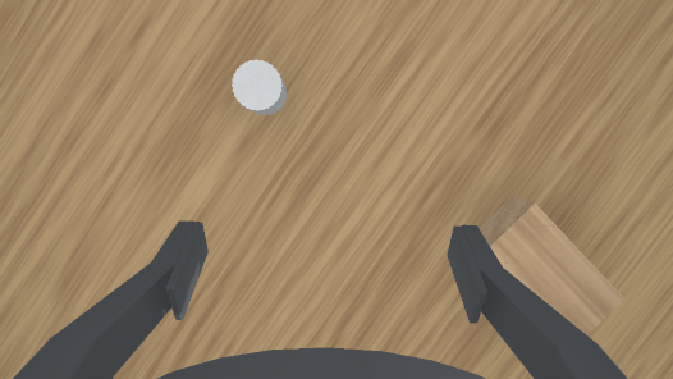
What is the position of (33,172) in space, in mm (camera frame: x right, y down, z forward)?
(-135, -8, 182)

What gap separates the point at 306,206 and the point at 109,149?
0.301 ft

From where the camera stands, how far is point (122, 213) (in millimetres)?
186

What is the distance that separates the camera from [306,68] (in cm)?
18.3

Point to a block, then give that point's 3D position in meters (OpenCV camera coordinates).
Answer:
(549, 264), at (0.091, 0.032, 0.176)

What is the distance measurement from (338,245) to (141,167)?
96 millimetres

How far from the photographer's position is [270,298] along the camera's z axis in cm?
19.3

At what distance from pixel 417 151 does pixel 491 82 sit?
0.151ft

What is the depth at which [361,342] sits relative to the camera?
0.648 ft

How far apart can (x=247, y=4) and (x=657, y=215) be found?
21.5cm

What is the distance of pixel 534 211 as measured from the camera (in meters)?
0.173

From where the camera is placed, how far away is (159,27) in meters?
0.178

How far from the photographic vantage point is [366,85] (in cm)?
18.5

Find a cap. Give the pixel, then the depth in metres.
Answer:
(259, 87), 0.159 metres

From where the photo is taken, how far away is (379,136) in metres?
0.188

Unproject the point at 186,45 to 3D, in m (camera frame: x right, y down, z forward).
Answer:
(-0.066, -0.063, 0.180)
